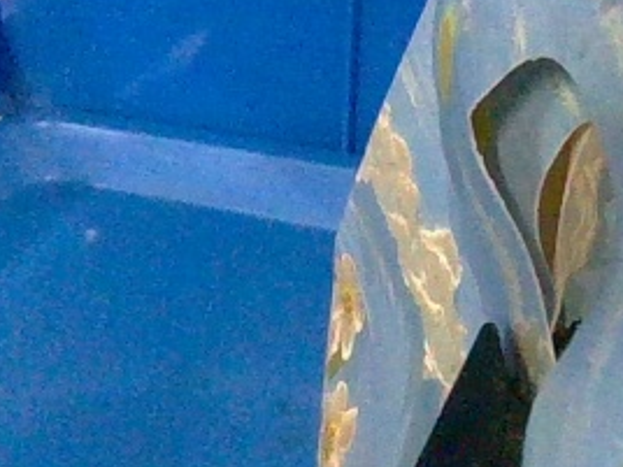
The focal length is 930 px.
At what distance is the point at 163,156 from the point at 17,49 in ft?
0.305

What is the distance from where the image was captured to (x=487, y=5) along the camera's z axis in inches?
4.47

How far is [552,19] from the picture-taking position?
9.1cm

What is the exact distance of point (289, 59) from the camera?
1.382ft

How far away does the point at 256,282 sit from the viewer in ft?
1.333

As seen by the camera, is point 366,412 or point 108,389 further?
point 108,389

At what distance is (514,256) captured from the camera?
3.58 inches

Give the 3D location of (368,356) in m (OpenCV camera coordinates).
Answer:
(0.010, 0.020, 0.153)

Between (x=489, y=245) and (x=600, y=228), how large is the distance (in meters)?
0.018

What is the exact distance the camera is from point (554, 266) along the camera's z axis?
86mm

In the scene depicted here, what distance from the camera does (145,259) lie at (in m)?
0.423

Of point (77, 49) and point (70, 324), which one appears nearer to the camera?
point (70, 324)

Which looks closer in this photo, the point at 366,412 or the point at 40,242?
the point at 366,412

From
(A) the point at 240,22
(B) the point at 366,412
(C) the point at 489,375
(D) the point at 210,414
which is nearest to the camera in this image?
(C) the point at 489,375

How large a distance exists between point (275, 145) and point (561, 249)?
366 mm

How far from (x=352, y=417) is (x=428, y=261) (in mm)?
38

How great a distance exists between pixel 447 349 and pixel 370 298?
0.040m

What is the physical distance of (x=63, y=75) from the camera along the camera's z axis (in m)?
0.473

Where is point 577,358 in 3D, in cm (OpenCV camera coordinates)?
(2.2, 1.1, 7.7)

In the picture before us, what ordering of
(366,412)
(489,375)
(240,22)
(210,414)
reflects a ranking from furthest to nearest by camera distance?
(240,22), (210,414), (366,412), (489,375)

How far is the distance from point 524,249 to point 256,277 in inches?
12.70

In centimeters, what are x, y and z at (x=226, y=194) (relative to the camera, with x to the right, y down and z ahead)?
(-3.8, -1.9, 44.7)

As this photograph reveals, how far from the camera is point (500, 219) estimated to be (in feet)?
0.314
